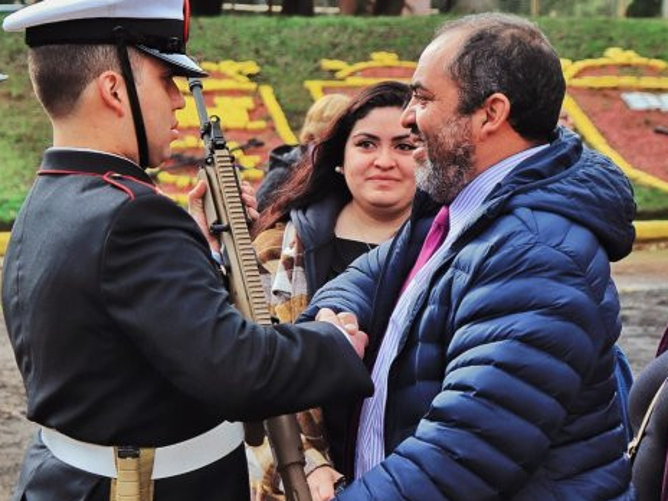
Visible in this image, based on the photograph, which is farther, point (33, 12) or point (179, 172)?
point (179, 172)

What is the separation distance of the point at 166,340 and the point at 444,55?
75 centimetres

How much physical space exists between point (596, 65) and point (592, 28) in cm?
118

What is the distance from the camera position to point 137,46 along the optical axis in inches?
111

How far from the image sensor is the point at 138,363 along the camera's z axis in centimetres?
273

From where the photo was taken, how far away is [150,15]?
2.82 m

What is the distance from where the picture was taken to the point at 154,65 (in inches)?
112

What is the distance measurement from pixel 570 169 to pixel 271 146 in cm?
1509

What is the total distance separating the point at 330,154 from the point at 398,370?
1.84 metres

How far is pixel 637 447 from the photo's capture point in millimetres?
3329

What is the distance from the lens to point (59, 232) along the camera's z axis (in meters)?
2.76

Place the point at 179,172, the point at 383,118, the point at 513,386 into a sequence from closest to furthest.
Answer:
the point at 513,386 < the point at 383,118 < the point at 179,172

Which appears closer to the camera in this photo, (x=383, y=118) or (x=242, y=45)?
(x=383, y=118)

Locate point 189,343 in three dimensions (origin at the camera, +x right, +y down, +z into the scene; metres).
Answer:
(-0.25, 0.16, 2.59)

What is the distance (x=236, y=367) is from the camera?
8.53 feet

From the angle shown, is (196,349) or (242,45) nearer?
(196,349)

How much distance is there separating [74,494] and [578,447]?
953 millimetres

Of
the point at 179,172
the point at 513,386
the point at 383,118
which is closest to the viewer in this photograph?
the point at 513,386

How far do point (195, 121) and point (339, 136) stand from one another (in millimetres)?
13082

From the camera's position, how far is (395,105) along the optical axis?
4421mm

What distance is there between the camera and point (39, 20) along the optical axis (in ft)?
9.16

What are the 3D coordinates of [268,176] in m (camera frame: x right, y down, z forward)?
(-0.26, -0.29, 5.76)

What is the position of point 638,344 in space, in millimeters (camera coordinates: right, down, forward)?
(2182, 676, 10693)
